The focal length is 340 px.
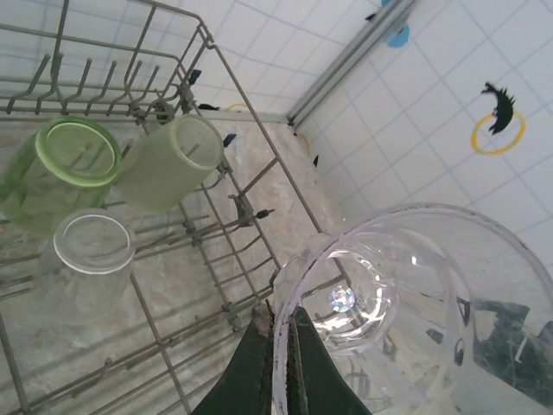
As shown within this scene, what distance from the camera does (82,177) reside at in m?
0.263

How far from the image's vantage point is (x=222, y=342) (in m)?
0.400

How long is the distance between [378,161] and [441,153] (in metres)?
0.125

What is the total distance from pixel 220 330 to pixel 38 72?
389 millimetres

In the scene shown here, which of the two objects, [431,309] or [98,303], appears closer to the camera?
[431,309]

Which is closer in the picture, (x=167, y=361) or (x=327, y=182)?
(x=167, y=361)

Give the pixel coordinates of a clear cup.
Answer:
(415, 303)

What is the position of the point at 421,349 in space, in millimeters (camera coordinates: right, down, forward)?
(59, 57, 136)

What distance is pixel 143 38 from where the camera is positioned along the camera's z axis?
1.456 ft

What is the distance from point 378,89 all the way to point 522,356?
65.2cm

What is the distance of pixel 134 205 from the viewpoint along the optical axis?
370mm

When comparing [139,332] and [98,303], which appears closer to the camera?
[98,303]

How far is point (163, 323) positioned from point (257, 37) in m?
0.450

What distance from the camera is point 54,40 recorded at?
1.295 feet

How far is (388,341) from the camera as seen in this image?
0.481 feet

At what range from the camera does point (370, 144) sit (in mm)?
707

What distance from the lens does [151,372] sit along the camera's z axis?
1.114ft

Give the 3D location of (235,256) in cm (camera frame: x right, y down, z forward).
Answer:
(-5.5, 6.5, 46.5)
